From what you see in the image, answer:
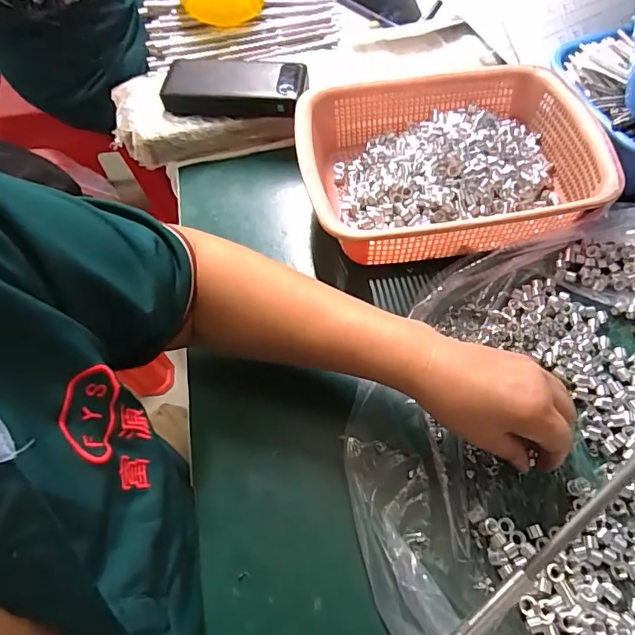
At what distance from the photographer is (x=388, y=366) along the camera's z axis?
1.089 ft

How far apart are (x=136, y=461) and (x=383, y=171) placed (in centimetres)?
37.4

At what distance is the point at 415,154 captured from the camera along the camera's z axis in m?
0.497

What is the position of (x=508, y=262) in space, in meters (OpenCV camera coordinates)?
(0.186, -0.053, 0.446)

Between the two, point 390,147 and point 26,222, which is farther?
point 390,147

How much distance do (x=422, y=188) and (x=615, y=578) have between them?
0.374 metres

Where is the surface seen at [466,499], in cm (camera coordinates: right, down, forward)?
(11.6, 14.1, 35.0)

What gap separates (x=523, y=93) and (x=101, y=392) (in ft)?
1.732

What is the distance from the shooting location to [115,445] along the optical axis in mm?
256

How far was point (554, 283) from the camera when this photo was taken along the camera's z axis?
0.445 metres

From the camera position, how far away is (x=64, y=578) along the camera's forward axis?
18.2 cm

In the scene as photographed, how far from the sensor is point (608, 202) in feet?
1.334

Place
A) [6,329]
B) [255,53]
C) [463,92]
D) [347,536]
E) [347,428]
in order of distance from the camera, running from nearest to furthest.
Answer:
[6,329] → [347,536] → [347,428] → [463,92] → [255,53]

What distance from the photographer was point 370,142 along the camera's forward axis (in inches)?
21.73

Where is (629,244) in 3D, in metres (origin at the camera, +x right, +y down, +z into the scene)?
(0.312, -0.072, 0.447)

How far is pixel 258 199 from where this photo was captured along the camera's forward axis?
0.549 meters

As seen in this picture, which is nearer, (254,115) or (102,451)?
(102,451)

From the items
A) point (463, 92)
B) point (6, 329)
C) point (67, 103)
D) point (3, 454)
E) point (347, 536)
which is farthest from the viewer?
point (67, 103)

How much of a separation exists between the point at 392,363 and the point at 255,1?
52.1cm

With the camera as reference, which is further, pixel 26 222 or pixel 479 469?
pixel 479 469

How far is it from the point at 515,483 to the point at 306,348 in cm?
19.8

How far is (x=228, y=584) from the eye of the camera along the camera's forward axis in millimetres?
347

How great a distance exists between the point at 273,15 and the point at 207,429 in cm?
52.5
